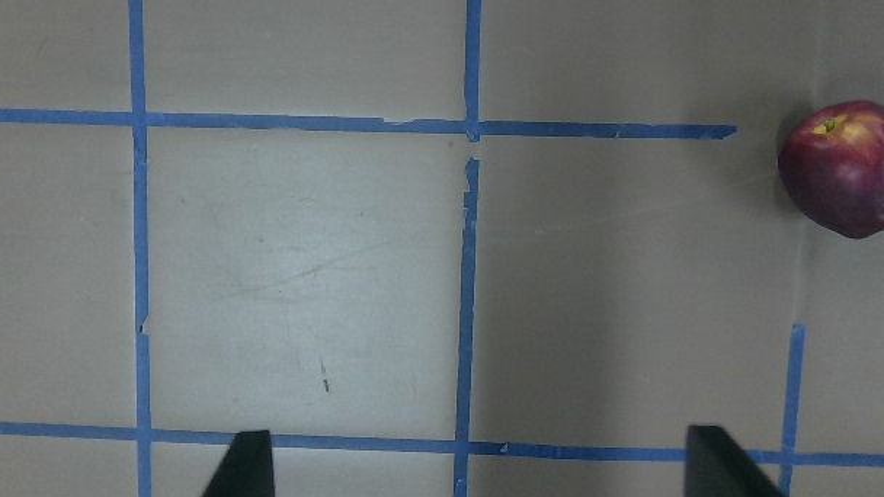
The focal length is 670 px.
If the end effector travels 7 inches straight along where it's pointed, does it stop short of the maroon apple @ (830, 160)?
Yep
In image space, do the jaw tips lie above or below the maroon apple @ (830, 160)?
Below
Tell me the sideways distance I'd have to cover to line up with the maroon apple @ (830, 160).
9.3 inches right
